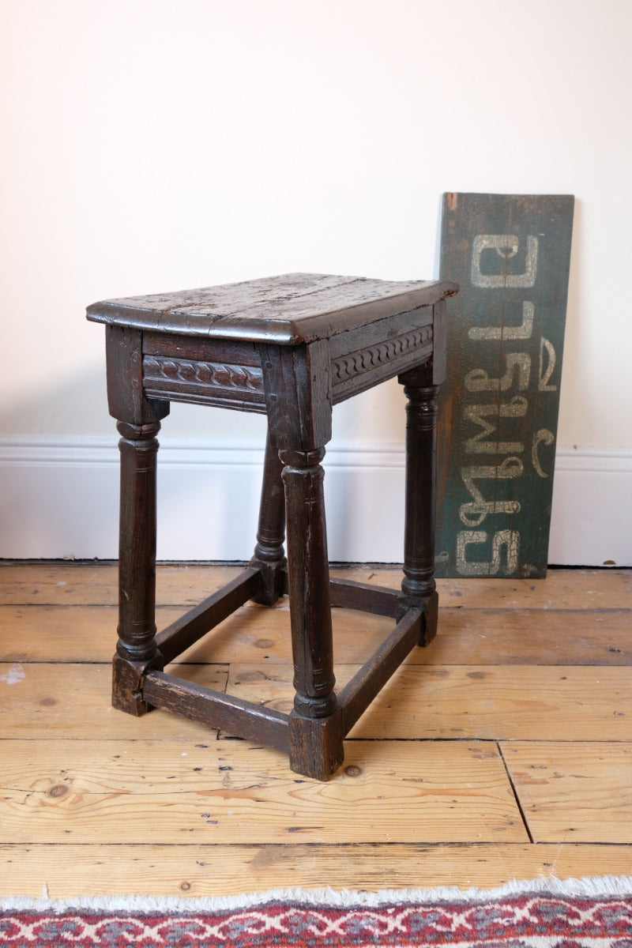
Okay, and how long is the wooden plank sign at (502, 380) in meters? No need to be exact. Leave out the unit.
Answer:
0.6
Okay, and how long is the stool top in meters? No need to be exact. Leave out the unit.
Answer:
0.5
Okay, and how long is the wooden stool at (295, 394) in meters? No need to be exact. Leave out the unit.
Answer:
0.6
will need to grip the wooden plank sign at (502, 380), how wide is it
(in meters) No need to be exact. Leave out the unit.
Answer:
0.2
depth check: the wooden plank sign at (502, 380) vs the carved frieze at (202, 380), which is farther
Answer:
wooden plank sign
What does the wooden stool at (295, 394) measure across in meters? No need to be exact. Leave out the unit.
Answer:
0.4
